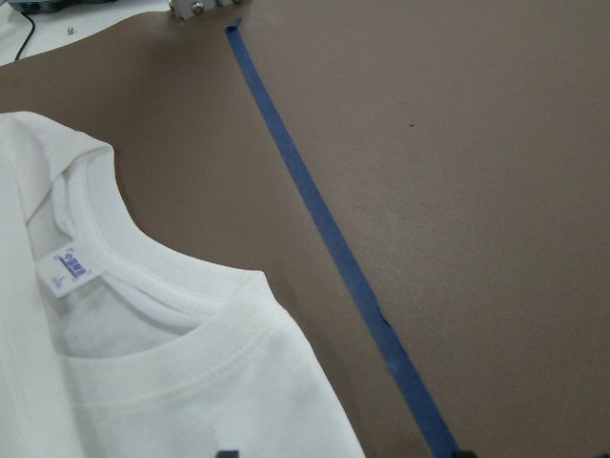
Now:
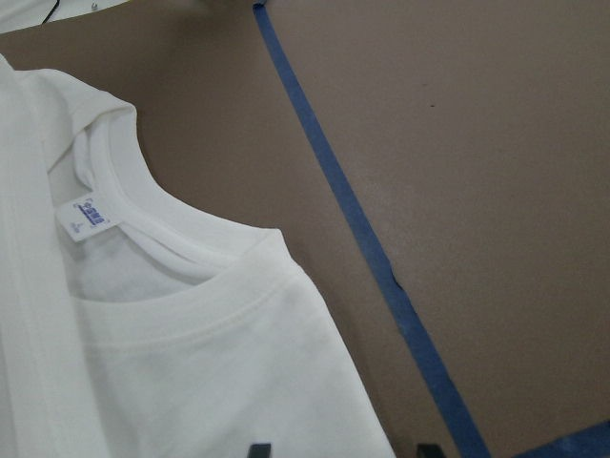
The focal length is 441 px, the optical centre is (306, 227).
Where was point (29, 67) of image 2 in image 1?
[4, 109]
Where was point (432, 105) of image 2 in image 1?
[411, 124]
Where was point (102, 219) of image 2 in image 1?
[84, 271]
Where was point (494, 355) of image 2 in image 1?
[485, 391]
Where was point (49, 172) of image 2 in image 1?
[27, 223]
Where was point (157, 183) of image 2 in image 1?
[138, 227]
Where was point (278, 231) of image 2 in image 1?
[262, 273]
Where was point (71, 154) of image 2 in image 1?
[50, 201]
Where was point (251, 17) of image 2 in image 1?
[224, 41]
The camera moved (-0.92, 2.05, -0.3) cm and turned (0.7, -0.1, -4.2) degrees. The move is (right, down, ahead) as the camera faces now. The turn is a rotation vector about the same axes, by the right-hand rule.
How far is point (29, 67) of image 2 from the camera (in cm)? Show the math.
Same point in image 1: (4, 109)
Lens distortion: small
Without the rotation = (4, 109) rotated by (-0.7, 0.1, 4.2) degrees = (15, 93)
Disparity in y = 93 - 67 = 26 px
Pixels from centre = 93 - 227 = -134 px
Depth = (focal length * move down - pixels from centre * move ahead) / disparity = (441 * 2.05 - (-134) * (-0.3)) / 26 = (904.05 - 40.2) / 26 = 863.85 / 26 = 33.2 cm
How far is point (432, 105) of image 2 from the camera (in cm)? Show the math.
Same point in image 1: (411, 124)
Lens distortion: small
Without the rotation = (411, 124) rotated by (-0.7, 0.1, 4.2) degrees = (419, 138)
Disparity in y = 138 - 105 = 33 px
Pixels from centre = 138 - 227 = -89 px
Depth = (focal length * move down - pixels from centre * move ahead) / disparity = (441 * 2.05 - (-89) * (-0.3)) / 33 = (904.05 - 26.7) / 33 = 877.35 / 33 = 26.6 cm
